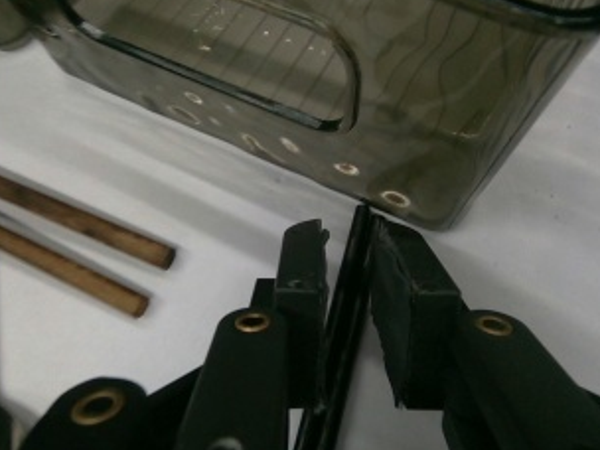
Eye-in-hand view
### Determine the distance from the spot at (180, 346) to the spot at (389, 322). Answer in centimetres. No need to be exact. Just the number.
6

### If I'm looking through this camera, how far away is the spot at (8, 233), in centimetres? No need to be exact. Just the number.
12

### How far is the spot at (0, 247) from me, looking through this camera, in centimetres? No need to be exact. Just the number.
12

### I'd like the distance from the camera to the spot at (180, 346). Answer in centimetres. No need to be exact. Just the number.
12

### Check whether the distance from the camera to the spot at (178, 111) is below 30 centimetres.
Yes.

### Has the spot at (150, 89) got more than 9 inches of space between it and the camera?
No.

